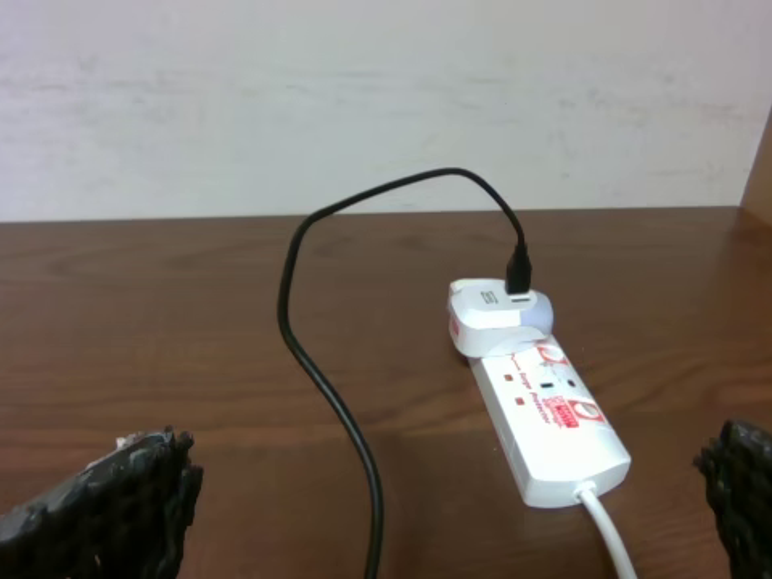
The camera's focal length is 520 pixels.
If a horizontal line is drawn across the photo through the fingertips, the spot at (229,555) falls below it.
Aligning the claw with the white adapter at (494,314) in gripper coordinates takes 3.7 centimeters right and 8.8 centimeters down.
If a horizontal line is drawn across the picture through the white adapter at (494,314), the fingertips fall below it.
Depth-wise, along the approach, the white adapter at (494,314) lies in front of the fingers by 23.5 centimeters.
